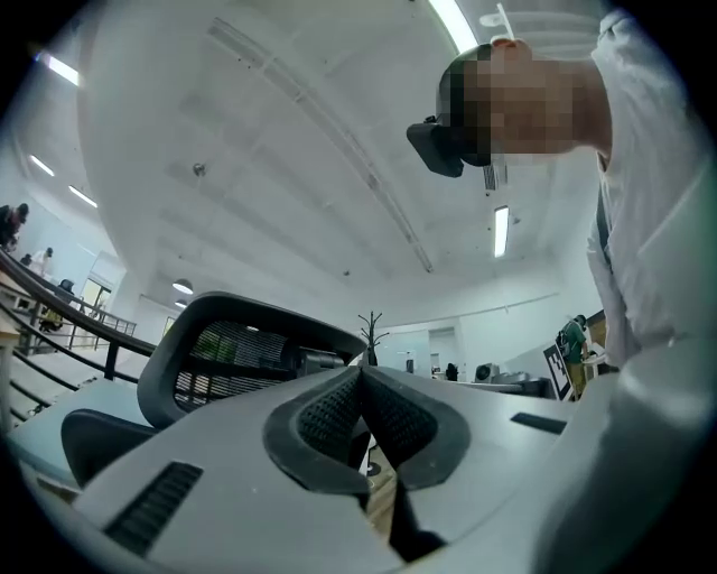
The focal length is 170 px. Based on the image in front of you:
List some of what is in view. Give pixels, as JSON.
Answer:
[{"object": "black mesh backrest", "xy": [225, 348]}]

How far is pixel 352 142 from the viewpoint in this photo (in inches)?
79.25

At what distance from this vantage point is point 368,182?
2610 mm

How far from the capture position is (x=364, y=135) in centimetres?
195.0
